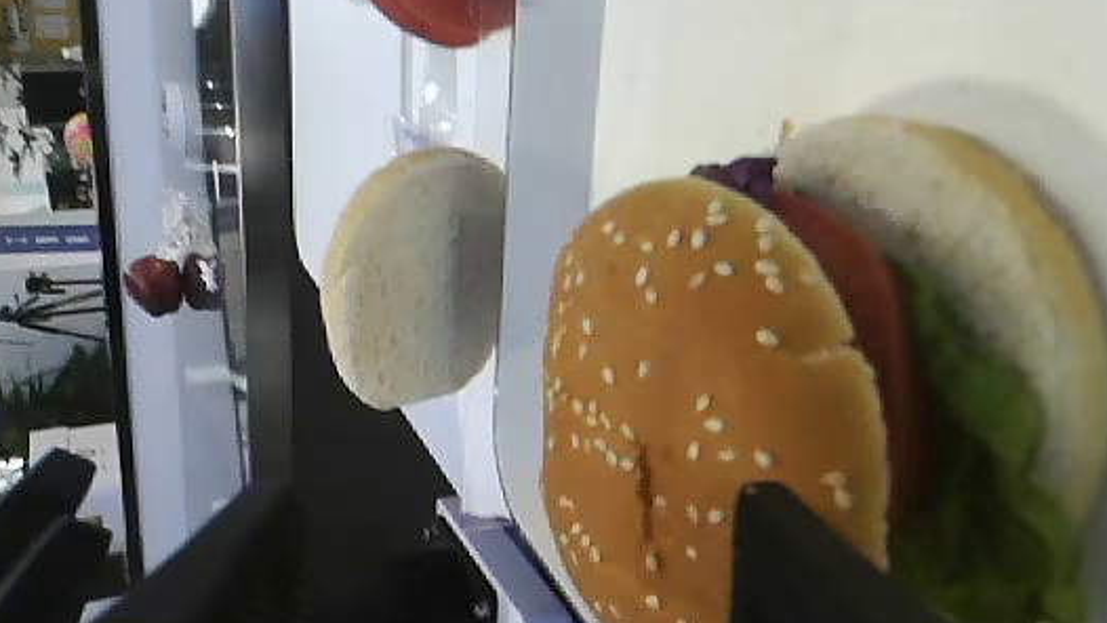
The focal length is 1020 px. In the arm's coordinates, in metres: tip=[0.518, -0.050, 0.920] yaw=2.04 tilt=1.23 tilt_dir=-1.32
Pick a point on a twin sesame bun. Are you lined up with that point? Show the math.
Twin sesame bun: pixel (706, 373)
Spot straight below the gripper: (863, 508)
Gap right in the picture ≈ -0.018 m
Gap up in the picture ≈ 0.016 m
Picture right, in the arm's axes = (cos(yaw), sin(yaw)) = (cos(2.04), sin(2.04)) = (-0.452, 0.892)
Picture up, in the arm's axes = (-sin(yaw), cos(yaw)) = (-0.892, -0.452)
Move = gap right * picture right + gap up * picture up = -0.018 * (-0.452, 0.892) + 0.016 * (-0.892, -0.452) = (-0.006, -0.023) m
Goal = tip + move = (0.518, -0.050) + (-0.006, -0.023) = (0.512, -0.073) m
Length of the move = sqrt((-0.006)^2 + (-0.023)^2) = 0.024 m
Lined up (within 0.02 m)? 0.024 >= 0.02, so no
